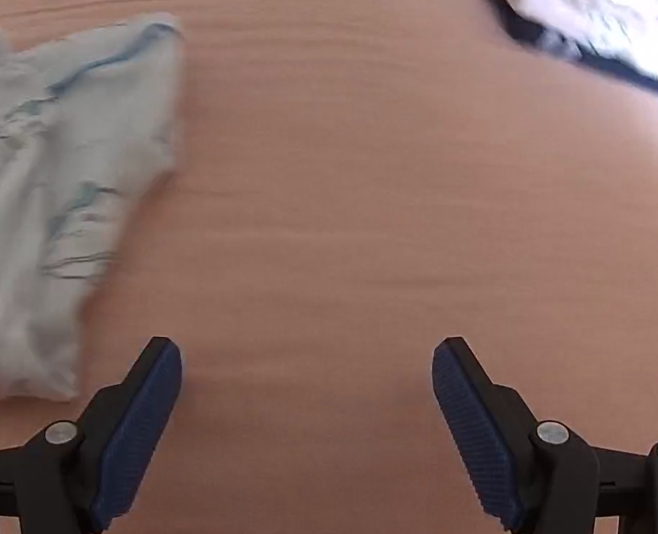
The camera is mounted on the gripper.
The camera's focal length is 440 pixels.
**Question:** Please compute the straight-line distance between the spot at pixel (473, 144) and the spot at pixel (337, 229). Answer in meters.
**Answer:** approximately 0.079 meters

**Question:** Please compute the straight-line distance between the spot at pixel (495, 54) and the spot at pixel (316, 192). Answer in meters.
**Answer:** approximately 0.151 meters

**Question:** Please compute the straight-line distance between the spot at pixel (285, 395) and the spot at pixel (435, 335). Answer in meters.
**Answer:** approximately 0.052 meters

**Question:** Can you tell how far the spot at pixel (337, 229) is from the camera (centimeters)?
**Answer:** approximately 15.7 centimeters

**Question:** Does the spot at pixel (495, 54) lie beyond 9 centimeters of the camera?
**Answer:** yes

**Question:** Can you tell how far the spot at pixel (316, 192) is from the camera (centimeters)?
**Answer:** approximately 16.4 centimeters

